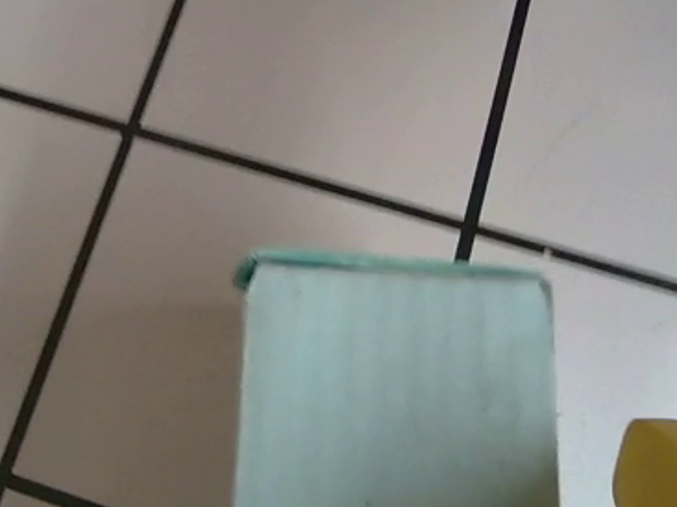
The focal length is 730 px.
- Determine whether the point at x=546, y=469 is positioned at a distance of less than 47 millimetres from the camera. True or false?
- false
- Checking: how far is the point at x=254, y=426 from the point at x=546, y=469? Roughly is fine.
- approx. 36 millimetres
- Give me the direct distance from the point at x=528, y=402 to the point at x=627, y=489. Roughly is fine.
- approx. 18 millimetres
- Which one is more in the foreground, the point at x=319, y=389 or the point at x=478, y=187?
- the point at x=319, y=389
